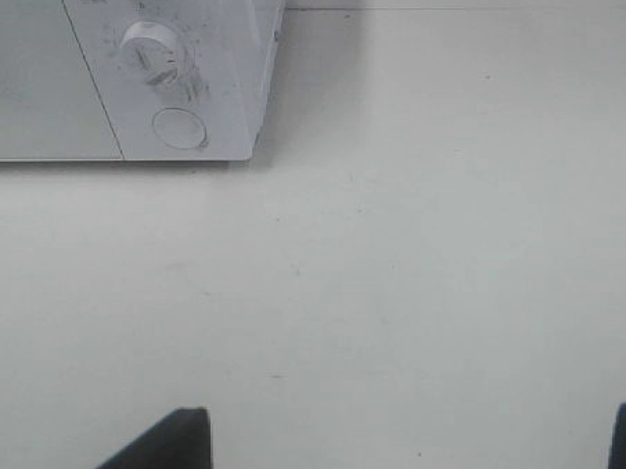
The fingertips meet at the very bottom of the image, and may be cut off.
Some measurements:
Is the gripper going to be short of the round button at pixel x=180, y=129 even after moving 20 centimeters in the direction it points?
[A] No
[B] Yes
B
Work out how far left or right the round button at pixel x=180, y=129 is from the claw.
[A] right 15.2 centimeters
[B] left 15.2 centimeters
B
